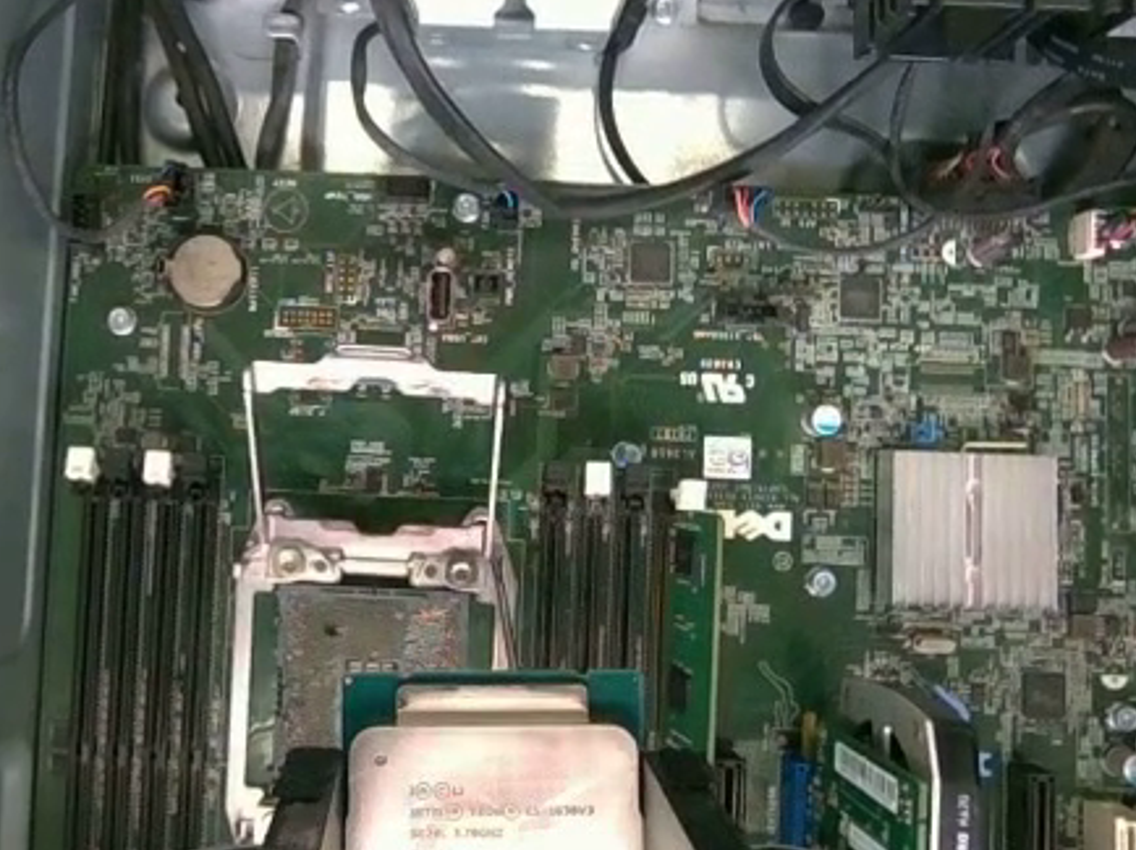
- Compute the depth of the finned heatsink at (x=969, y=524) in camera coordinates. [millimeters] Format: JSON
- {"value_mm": 272}
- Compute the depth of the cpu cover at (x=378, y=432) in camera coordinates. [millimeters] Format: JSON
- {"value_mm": 286}
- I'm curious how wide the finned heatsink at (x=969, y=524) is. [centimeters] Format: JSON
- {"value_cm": 4.5}
